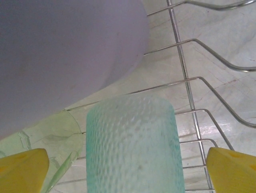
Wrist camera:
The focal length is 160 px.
Which way is the dish rack @ (187, 80) from the hand, and how far along each of the hand's axes (inches)? Spell it out. -> Three inches to the right, one inch up and three inches forward
